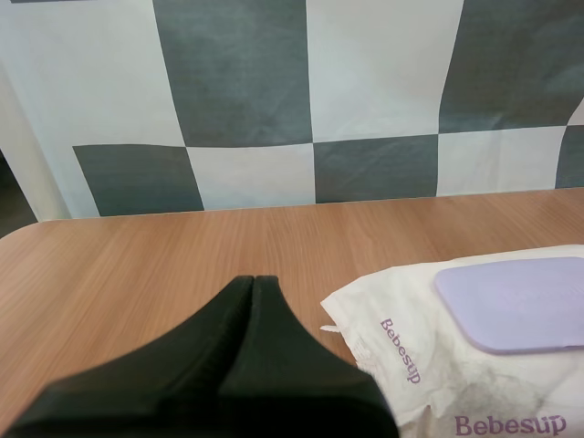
(1) which one closer to camera, the pack @ (474, 357) or the spot at pixel (262, 269)?
Solution: The pack @ (474, 357).
(2) The spot at pixel (204, 143) nearer to the lens than the spot at pixel (355, 343)? (yes/no)
Solution: No.
(3) how far is the pack @ (474, 357) from the spot at pixel (69, 82) in real life
Solution: 50.2 cm.
(4) Judging by depth only, is the spot at pixel (125, 149) nearer to the viewer than the spot at pixel (81, 54)? (yes/no)
Solution: No.
(5) i need the depth for the spot at pixel (69, 82)
Solution: 42.5 cm.
